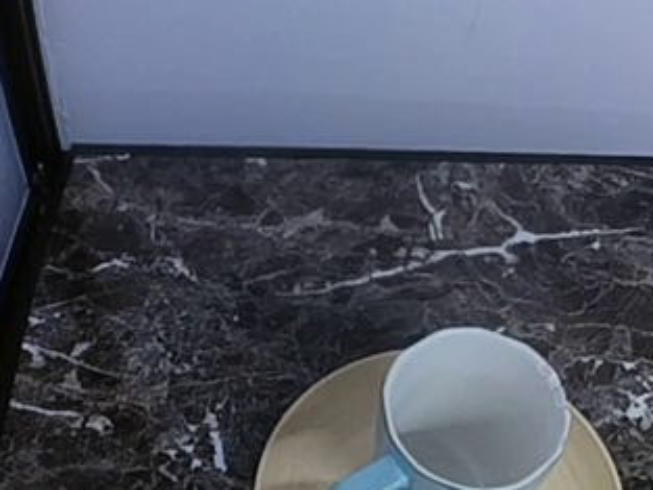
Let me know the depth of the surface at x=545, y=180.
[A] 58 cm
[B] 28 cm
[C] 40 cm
[A] 58 cm
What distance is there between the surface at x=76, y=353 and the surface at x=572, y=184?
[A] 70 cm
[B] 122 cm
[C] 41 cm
[C] 41 cm
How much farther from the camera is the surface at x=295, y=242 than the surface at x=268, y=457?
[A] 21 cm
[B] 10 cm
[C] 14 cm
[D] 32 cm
[C] 14 cm
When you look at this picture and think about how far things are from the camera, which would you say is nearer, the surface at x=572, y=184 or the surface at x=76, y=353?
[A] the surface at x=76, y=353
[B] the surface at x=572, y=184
[A] the surface at x=76, y=353
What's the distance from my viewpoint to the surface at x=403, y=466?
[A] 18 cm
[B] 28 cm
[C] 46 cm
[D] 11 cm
[B] 28 cm
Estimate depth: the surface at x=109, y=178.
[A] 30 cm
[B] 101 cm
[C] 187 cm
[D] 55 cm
[D] 55 cm
